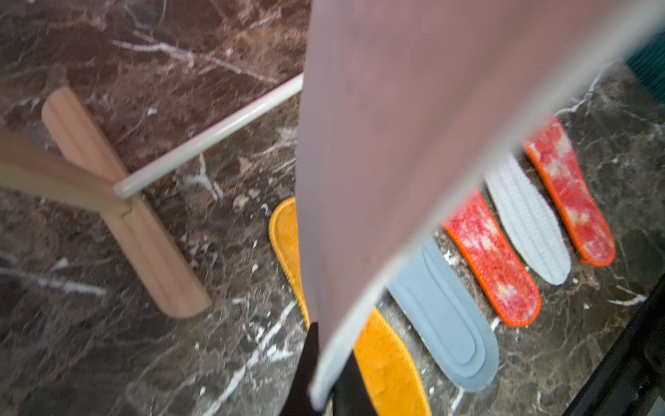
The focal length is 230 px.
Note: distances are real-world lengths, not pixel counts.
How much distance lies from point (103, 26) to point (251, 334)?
0.328 metres

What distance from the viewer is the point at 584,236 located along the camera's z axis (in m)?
0.271

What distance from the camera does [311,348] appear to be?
3.06 inches

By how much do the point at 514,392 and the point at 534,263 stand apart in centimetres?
12.3

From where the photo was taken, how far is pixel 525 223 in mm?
272

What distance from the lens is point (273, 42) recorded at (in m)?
0.273

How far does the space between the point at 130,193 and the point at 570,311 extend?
453mm

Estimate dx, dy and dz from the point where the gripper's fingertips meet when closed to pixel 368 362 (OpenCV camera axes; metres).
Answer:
(0.036, 0.081, 0.108)

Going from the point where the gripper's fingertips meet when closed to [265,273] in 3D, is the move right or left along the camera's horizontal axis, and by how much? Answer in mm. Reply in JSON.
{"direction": "left", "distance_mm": 56}

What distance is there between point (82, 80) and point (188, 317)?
0.237 m

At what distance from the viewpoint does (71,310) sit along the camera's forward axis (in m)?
0.183

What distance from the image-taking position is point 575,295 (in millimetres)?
262

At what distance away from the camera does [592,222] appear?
279 millimetres

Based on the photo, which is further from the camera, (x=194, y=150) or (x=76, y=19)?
(x=76, y=19)

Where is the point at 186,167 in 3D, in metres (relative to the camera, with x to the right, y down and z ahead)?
(-0.134, -0.030, 0.224)

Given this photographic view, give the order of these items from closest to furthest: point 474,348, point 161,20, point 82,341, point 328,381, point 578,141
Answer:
1. point 328,381
2. point 82,341
3. point 474,348
4. point 161,20
5. point 578,141

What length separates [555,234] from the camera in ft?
0.899

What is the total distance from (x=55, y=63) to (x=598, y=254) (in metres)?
0.605

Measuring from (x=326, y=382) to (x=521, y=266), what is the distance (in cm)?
28.2

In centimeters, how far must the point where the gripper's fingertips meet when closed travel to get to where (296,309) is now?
12.5

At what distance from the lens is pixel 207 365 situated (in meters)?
0.190

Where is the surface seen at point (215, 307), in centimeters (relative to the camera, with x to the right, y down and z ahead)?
(-9.5, 8.5, 20.0)

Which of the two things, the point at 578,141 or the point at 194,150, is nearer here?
the point at 194,150

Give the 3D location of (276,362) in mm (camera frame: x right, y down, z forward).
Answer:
(-42, 128, 199)

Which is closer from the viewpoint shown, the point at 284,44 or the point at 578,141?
the point at 284,44

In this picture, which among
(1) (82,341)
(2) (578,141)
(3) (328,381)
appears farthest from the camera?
(2) (578,141)

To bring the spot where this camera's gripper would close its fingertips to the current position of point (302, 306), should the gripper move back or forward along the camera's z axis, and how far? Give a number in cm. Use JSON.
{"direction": "forward", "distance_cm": 11.3}
